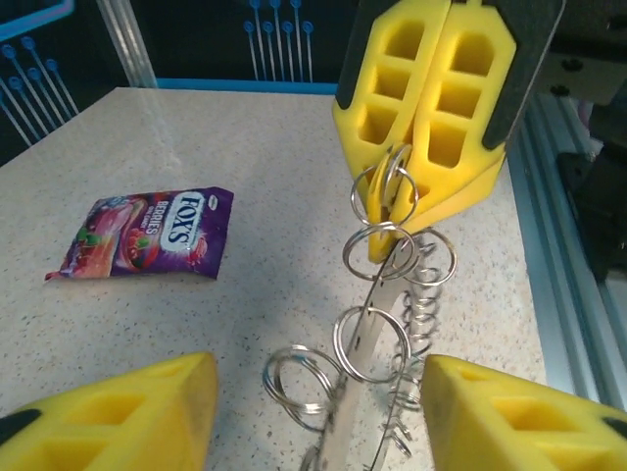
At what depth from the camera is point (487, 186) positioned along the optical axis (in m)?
0.11

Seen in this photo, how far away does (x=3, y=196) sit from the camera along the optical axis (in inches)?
19.74

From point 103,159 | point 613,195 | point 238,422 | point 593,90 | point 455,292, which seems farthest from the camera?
point 103,159

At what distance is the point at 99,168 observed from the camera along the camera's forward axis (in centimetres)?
53.6

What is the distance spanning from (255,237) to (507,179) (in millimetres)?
303

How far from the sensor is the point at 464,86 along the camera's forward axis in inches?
3.89

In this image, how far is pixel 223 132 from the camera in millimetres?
584

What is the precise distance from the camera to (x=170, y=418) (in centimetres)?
6.8

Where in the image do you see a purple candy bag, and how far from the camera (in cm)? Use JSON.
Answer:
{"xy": [146, 234], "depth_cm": 37.9}

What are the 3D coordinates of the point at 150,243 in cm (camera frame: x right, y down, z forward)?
(-15.9, 0.9, 37.1)

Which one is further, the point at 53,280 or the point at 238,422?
the point at 53,280

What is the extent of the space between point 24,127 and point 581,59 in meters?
0.72

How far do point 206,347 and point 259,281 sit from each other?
0.08 metres

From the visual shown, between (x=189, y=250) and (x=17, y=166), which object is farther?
(x=17, y=166)

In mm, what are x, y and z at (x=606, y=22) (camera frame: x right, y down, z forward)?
(86, -62, 111)

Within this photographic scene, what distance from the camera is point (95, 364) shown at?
313 millimetres

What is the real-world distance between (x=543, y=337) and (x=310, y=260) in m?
0.21

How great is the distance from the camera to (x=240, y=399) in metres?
0.28
